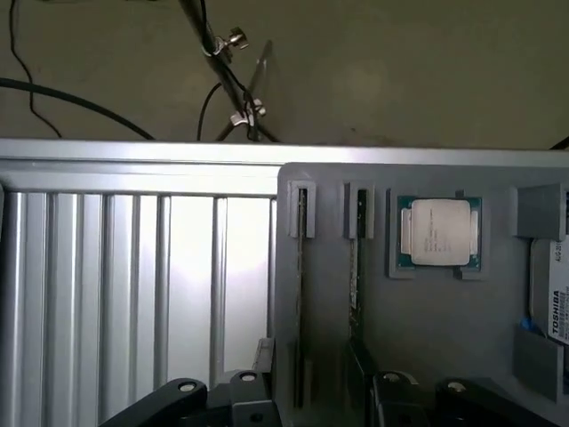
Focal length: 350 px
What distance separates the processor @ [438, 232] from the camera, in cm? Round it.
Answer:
About 22 cm.
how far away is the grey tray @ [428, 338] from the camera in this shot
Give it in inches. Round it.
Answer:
Maybe 9 in.
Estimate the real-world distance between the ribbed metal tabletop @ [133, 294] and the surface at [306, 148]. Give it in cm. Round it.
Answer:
~16 cm
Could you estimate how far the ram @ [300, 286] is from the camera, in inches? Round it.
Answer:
Estimated at 9 in.
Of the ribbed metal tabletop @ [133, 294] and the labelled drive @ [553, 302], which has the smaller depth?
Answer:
I'd say the labelled drive.
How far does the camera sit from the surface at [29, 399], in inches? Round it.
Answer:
10 in or so.
